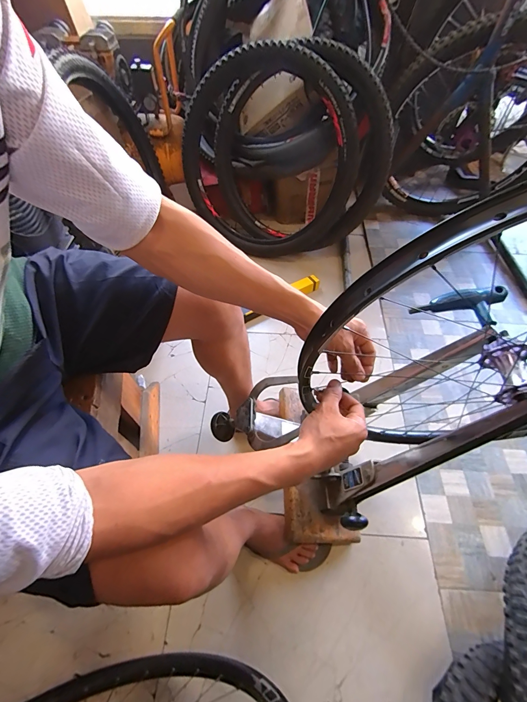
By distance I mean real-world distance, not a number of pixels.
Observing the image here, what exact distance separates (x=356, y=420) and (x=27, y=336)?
1.465ft

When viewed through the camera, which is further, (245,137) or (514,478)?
(245,137)

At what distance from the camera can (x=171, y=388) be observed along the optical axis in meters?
0.978

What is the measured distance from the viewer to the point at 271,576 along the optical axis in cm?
72.1

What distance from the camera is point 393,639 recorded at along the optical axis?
0.660 metres

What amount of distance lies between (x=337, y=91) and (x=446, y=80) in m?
0.394

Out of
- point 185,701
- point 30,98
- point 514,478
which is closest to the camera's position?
point 30,98

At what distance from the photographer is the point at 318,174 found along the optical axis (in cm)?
126.4

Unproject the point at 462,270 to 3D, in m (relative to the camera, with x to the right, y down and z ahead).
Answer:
(0.816, -0.332, 1.277)

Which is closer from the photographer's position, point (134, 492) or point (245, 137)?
point (134, 492)

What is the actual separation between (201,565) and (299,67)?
1.284 m

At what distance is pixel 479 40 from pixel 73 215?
1312mm

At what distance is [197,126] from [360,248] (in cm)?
83.5

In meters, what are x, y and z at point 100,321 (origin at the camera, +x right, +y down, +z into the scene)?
(-0.256, -0.047, 0.490)

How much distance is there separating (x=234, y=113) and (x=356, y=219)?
0.598 meters

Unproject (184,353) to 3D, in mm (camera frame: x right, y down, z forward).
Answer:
(-266, 10, 1057)

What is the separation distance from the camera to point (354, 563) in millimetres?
743

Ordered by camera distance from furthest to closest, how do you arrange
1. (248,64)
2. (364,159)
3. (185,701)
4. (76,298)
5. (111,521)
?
(364,159) > (248,64) > (185,701) > (76,298) > (111,521)

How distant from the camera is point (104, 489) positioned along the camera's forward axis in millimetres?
289

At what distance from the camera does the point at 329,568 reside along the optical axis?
73.6 centimetres

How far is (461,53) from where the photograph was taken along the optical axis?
0.987 metres

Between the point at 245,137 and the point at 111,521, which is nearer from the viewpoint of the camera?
the point at 111,521

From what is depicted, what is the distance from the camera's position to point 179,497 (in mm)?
301
